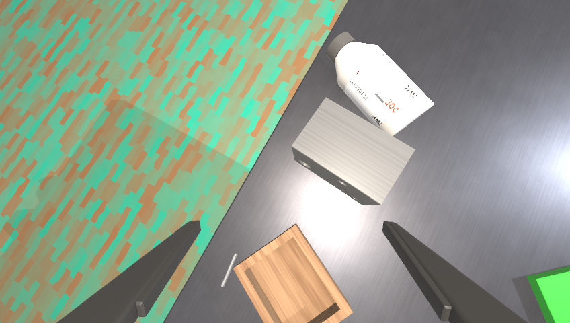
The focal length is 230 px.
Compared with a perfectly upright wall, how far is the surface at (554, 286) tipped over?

approximately 90 deg

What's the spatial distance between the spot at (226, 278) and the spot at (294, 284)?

approximately 0.070 m

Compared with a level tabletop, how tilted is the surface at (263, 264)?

approximately 0 deg

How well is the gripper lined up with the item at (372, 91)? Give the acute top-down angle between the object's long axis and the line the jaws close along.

approximately 54 deg

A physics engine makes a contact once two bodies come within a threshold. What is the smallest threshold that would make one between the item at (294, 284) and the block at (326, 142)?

approximately 0.055 m

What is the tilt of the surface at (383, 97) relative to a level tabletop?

approximately 34 deg

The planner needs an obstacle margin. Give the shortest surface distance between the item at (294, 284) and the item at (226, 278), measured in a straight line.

approximately 0.006 m

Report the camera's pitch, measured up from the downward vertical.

approximately 12 deg

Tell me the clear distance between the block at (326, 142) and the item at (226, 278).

approximately 0.116 m

